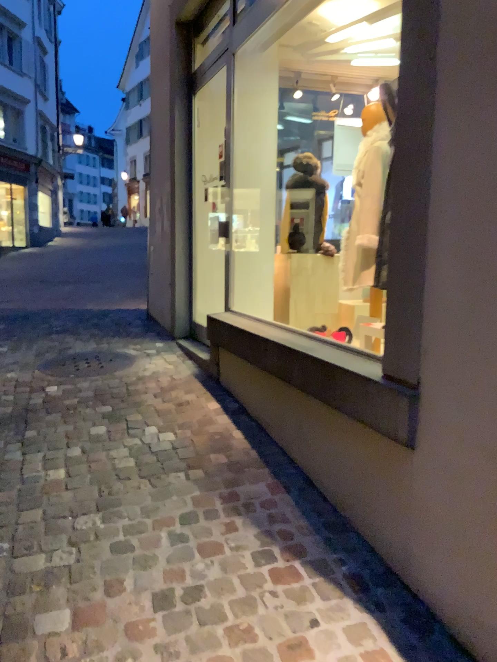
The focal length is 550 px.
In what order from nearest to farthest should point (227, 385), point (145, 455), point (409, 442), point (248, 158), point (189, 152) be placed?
point (409, 442) → point (145, 455) → point (227, 385) → point (248, 158) → point (189, 152)

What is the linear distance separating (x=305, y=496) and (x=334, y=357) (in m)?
0.61

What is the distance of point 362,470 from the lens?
2023mm

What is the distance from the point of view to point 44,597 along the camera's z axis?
175 cm

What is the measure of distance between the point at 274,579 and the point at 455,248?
118 cm

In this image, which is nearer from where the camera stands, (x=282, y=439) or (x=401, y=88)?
(x=401, y=88)

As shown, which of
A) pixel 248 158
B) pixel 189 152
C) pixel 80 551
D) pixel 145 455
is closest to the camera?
pixel 80 551

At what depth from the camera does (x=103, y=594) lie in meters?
1.77

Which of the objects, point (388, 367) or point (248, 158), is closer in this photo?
point (388, 367)

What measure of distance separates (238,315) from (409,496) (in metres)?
1.89

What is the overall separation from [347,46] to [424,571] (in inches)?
158

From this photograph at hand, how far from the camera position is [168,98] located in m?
4.85

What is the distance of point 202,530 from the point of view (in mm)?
2096

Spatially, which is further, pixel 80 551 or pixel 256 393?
pixel 256 393

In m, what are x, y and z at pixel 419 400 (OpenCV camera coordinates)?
(0.53, 0.24, 1.69)

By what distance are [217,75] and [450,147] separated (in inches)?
113

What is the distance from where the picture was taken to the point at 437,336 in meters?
1.62

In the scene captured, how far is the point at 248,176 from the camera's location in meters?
3.80

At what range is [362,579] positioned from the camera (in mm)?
1817

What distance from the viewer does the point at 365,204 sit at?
3604mm

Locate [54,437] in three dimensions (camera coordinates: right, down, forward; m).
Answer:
(-1.01, 0.59, 2.89)

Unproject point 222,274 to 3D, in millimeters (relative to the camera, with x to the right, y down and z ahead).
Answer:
(-179, -358, 3990)

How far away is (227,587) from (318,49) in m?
4.07
